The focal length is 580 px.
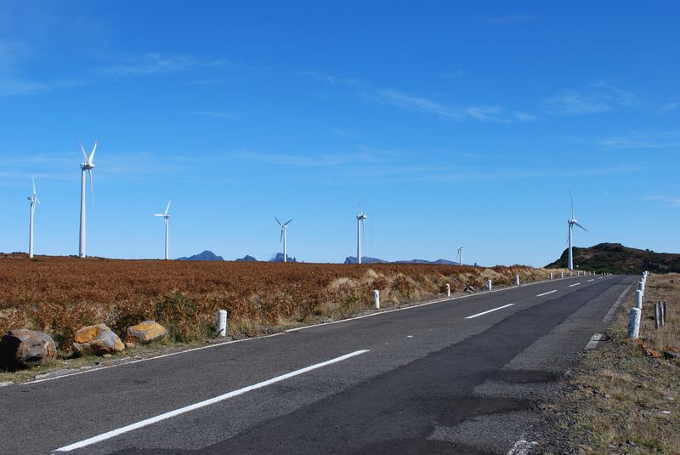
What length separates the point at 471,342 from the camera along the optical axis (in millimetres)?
12930

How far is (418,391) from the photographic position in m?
7.96

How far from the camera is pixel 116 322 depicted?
45.6 ft

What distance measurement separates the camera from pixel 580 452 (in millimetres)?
5387

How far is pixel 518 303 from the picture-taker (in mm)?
24625

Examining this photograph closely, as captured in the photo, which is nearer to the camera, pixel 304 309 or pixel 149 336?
pixel 149 336

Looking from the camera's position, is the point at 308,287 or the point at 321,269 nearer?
the point at 308,287

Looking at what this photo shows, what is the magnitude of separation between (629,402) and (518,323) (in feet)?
31.2

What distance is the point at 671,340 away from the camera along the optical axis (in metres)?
13.2

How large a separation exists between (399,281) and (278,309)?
1265 cm

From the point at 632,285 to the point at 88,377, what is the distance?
4162cm

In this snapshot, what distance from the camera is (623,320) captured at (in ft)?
56.6

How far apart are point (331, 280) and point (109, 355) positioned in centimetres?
1775

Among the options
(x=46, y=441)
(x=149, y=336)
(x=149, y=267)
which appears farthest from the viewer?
(x=149, y=267)

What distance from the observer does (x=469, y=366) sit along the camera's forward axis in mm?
9969

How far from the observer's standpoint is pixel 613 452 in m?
5.46

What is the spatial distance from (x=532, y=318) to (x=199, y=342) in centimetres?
1066

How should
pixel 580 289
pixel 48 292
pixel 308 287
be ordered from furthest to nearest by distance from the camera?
pixel 580 289 > pixel 308 287 > pixel 48 292

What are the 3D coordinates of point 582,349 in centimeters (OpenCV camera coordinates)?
(500, 250, 1190)

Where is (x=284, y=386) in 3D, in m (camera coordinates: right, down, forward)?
(-0.80, 2.27, 8.25)

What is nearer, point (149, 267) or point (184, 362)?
point (184, 362)

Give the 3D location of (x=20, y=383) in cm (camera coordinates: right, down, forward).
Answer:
(-487, 239, 882)

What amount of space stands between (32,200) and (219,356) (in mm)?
76844
